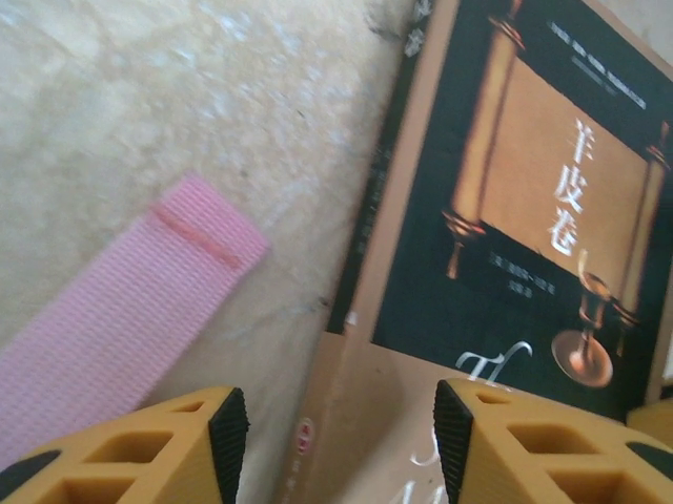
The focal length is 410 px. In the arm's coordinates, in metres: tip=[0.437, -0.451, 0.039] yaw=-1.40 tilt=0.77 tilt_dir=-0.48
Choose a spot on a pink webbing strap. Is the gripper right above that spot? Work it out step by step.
Pink webbing strap: pixel (117, 316)
Where the gripper would land: (331, 397)
Gap right in the image ~ -0.044 m
Gap up in the image ~ 0.019 m
Image right, in the arm's axes = (cos(yaw), sin(yaw)) = (cos(-1.40), sin(-1.40)) = (0.170, -0.985)
Image up, in the arm's axes = (-sin(yaw), cos(yaw)) = (0.985, 0.170)
Move = gap right * image right + gap up * image up = -0.044 * (0.170, -0.985) + 0.019 * (0.985, 0.170) = (0.011, 0.047) m
New position = tip + move = (0.437, -0.451) + (0.011, 0.047) = (0.448, -0.404) m
Length of the move = sqrt(0.011**2 + 0.047**2) = 0.048 m
Lined up (within 0.02 m)? 0.048 >= 0.02, so no
